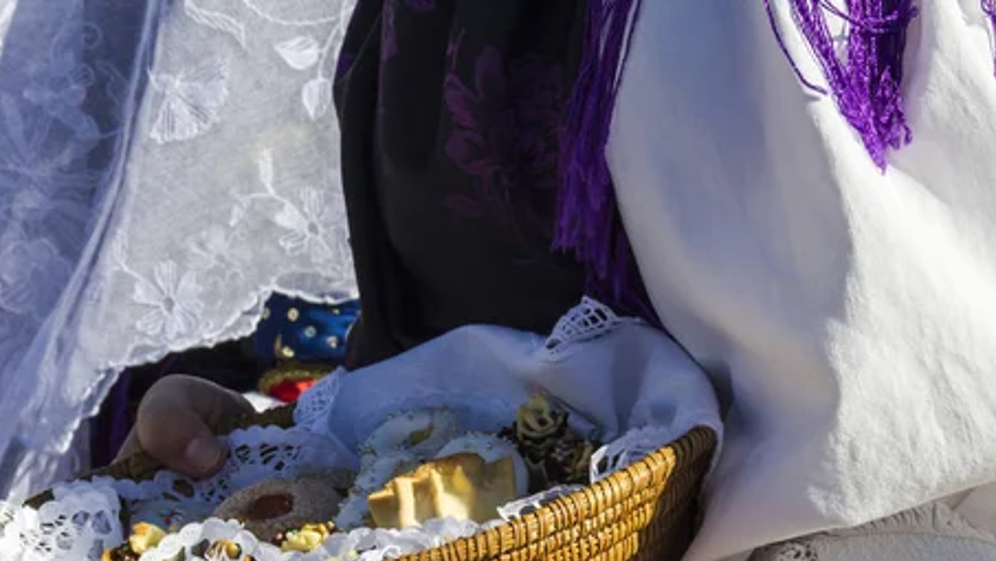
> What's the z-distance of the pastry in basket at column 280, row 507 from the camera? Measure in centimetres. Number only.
123
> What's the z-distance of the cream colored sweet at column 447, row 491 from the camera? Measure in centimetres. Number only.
116
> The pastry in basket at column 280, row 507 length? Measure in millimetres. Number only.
61
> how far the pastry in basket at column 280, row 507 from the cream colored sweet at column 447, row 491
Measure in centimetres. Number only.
11
